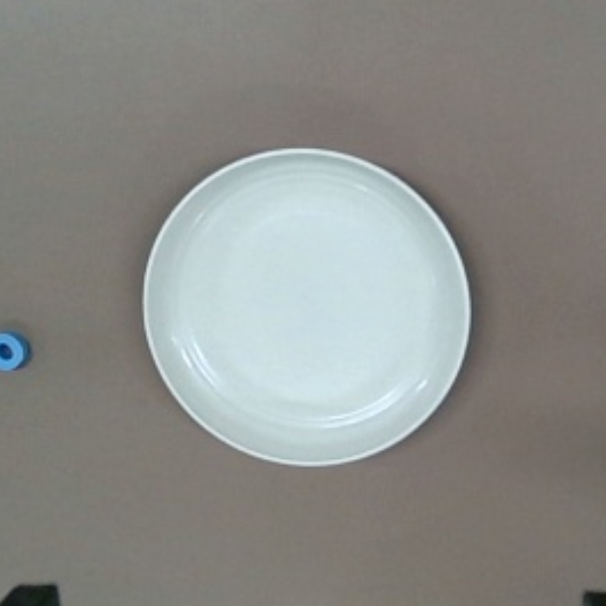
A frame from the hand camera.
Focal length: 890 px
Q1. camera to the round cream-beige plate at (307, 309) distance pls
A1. The round cream-beige plate at (307, 309) sits about 55.6cm away.

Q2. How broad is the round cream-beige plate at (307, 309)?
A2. Looks like 19.9cm.

